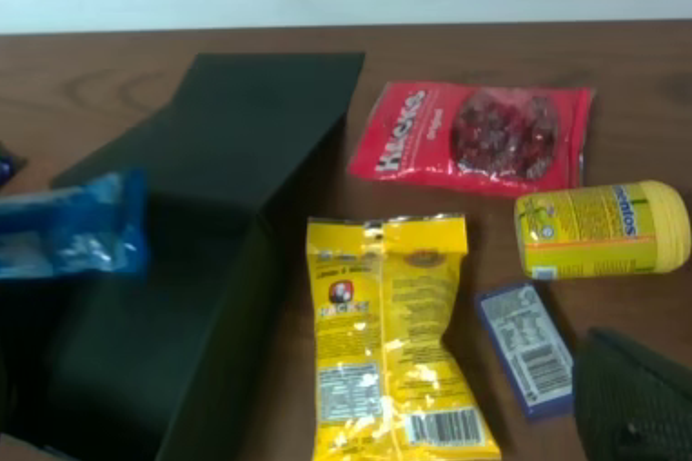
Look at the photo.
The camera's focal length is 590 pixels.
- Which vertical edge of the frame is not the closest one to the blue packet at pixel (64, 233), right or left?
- right
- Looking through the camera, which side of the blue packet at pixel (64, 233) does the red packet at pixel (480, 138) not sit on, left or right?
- left
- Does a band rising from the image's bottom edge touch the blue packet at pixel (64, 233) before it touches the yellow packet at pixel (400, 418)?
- no
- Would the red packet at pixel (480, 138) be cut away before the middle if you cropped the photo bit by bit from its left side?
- no
